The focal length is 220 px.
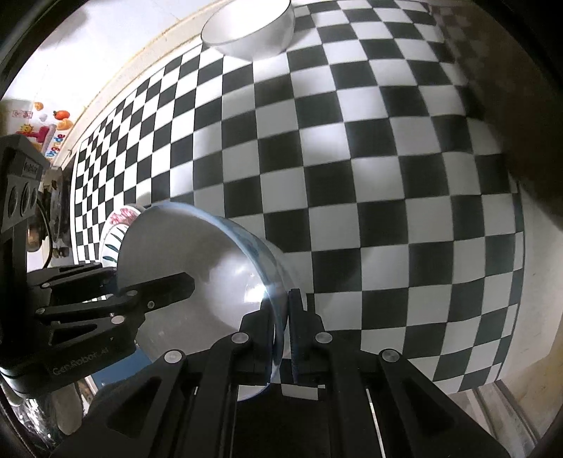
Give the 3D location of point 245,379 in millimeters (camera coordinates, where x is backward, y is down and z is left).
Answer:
(-64, 49, 12)

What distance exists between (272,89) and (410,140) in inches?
5.81

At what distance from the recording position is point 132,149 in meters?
0.276

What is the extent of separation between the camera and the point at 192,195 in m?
0.232

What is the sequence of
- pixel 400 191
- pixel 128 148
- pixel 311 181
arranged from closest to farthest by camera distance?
pixel 400 191 → pixel 311 181 → pixel 128 148

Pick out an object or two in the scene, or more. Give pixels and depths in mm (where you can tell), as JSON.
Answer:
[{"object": "stove", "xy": [52, 211]}, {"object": "bowl", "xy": [197, 271], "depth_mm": 146}, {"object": "wall", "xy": [105, 53]}]

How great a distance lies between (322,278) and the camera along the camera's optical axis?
18.7cm

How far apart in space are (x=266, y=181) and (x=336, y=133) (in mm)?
79

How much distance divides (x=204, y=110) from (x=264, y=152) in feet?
0.362

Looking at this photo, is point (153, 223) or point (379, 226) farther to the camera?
point (379, 226)

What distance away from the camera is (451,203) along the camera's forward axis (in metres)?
0.142

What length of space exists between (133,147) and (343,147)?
32.5 cm

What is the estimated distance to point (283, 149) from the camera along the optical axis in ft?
0.630

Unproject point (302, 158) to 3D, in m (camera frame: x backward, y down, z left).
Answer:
(-0.186, -0.074, -0.020)

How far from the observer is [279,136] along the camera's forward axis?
7.58 inches

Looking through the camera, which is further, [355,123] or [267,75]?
[267,75]

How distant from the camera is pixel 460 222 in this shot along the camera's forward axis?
14.0cm

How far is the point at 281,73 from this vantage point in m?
0.186
